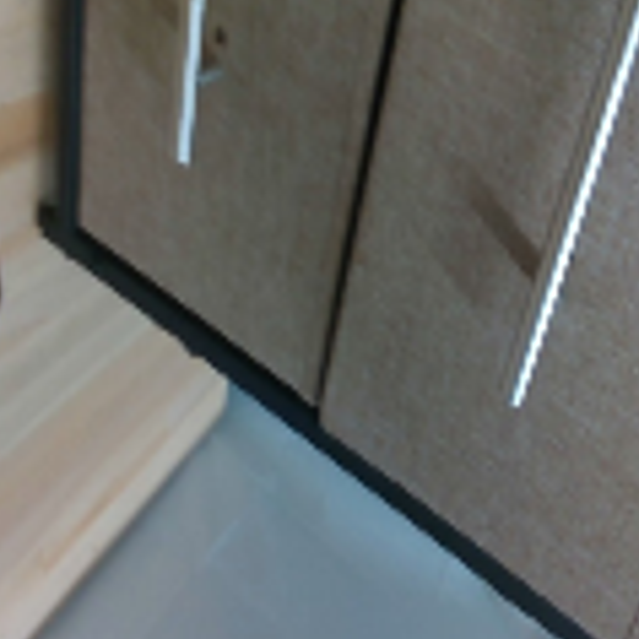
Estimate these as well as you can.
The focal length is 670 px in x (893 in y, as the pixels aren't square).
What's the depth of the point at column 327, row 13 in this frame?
about 0.346 m

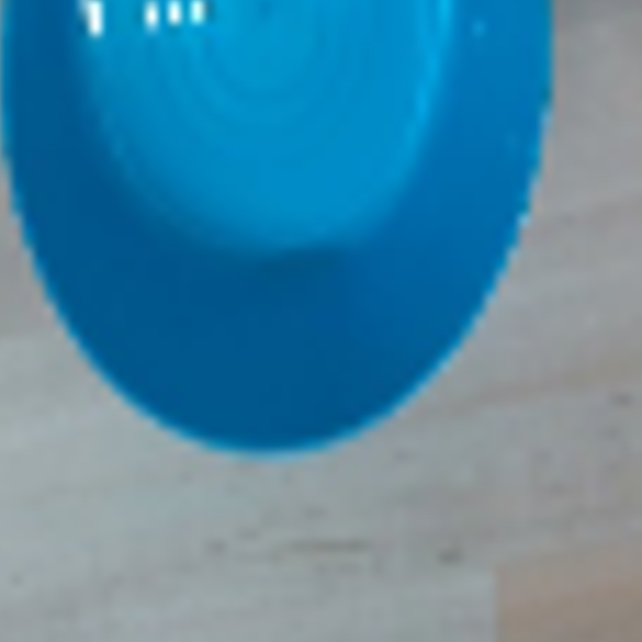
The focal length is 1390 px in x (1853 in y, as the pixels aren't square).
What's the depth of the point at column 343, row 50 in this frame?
about 0.318 m

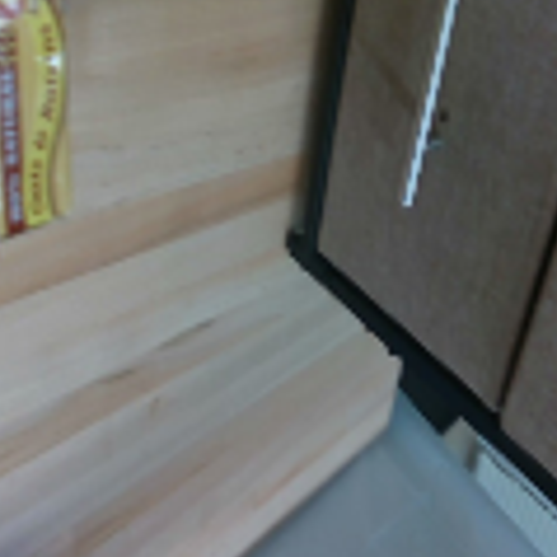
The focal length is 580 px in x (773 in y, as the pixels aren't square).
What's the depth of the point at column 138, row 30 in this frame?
about 0.376 m

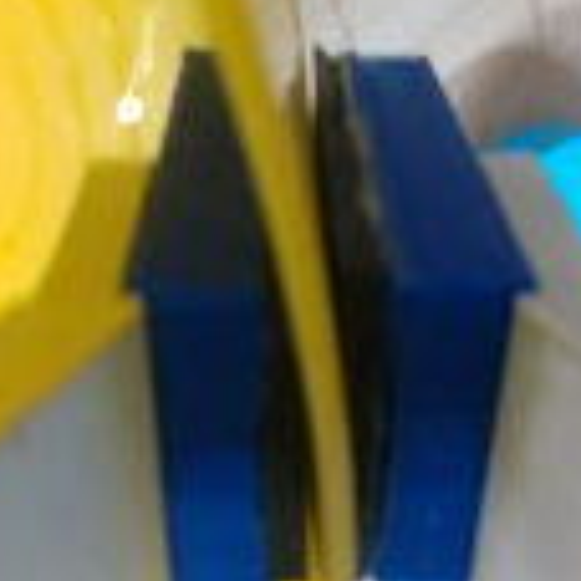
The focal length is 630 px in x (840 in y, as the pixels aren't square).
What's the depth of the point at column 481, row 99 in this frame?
about 0.257 m

